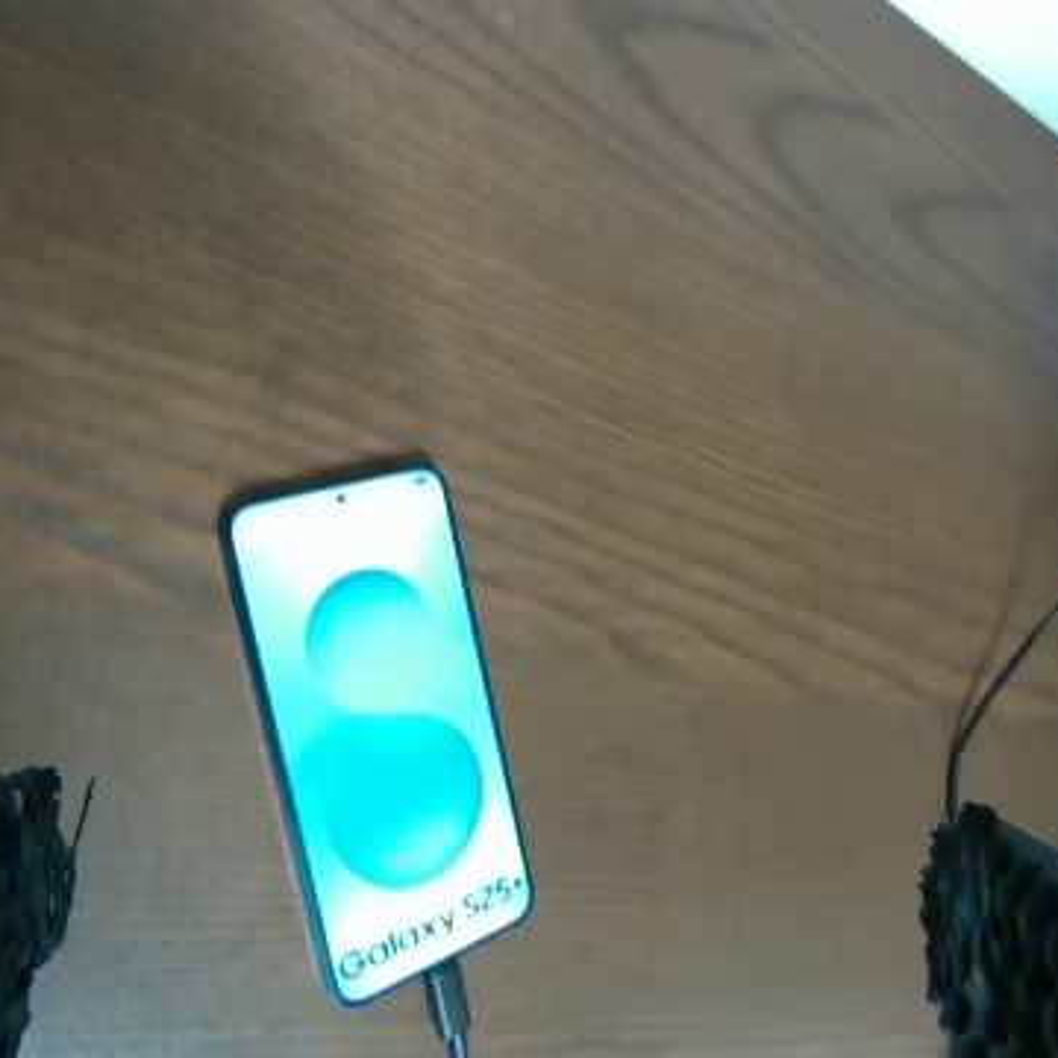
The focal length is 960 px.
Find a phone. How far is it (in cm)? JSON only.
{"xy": [345, 556], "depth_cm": 29.3}
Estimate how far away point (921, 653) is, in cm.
46.6
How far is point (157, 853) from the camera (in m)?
0.27
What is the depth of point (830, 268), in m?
0.44
